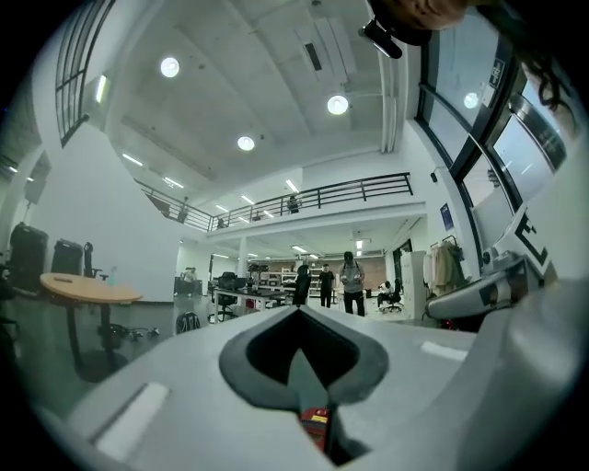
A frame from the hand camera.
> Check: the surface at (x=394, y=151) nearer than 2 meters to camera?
No.
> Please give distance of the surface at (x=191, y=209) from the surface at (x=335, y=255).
Approximately 7.28 meters.
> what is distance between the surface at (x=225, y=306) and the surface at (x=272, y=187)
Approximately 5.21 meters.
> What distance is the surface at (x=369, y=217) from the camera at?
Approximately 3.16 meters.
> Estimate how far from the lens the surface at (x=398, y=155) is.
Approximately 3.37 meters.
